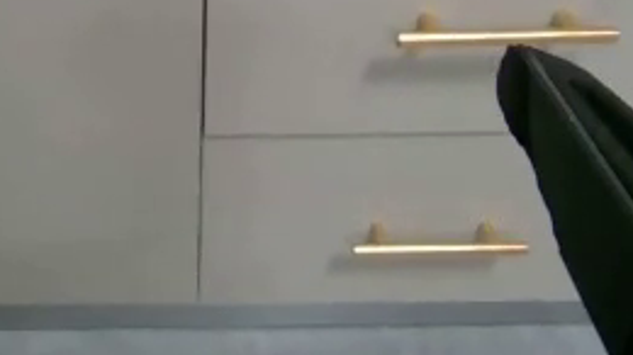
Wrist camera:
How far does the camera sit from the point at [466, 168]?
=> around 25.6 in
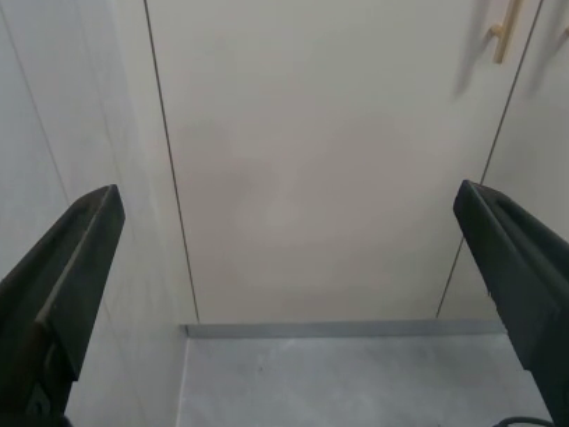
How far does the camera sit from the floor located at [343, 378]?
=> around 31.3 in
